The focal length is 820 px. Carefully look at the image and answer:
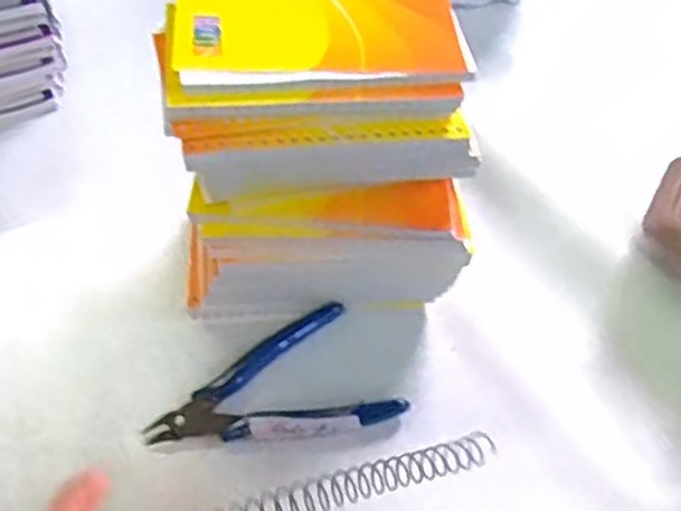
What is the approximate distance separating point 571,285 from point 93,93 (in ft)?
1.078

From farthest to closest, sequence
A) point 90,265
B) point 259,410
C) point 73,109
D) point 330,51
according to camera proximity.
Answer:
point 73,109 > point 90,265 > point 259,410 > point 330,51

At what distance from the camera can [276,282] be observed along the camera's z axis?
0.419 metres

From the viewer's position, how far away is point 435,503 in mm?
382

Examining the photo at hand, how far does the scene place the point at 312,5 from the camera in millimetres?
386

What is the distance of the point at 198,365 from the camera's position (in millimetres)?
426

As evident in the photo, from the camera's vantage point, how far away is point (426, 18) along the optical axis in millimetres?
382

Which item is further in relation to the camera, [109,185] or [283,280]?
[109,185]

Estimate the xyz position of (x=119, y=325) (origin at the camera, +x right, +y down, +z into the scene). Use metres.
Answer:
(-0.118, 0.037, 0.434)

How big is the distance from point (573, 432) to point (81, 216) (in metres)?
0.298

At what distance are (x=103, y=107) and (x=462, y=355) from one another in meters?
0.279

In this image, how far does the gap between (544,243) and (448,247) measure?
0.109m

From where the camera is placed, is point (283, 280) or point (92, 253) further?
point (92, 253)

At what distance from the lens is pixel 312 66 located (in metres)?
0.357

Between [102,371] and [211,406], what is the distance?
0.061 metres

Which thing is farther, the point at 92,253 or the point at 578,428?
the point at 92,253

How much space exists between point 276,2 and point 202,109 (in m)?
0.074

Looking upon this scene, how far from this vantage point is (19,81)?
0.513 meters

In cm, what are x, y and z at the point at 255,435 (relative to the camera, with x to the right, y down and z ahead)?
(-4.1, 8.7, 39.7)

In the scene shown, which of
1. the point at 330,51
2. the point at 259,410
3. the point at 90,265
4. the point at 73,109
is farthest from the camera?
the point at 73,109

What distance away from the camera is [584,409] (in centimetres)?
42.3

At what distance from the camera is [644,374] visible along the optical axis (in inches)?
17.25

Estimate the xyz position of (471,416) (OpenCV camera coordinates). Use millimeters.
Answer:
(66, 81, 417)
